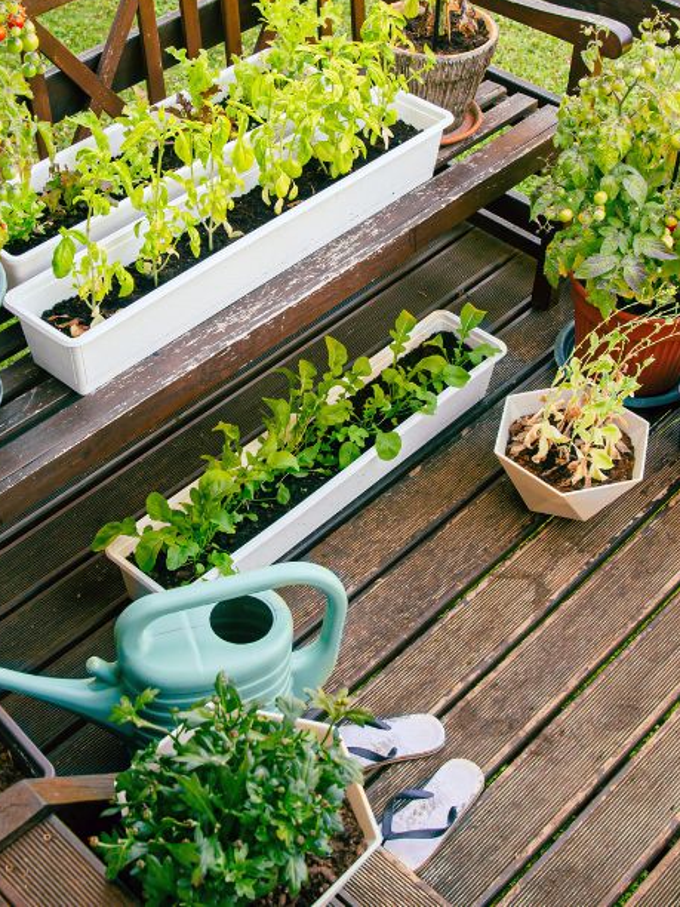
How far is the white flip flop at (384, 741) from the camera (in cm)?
224.0
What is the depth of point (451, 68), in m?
2.689
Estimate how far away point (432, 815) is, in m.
2.146
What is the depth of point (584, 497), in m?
2.590
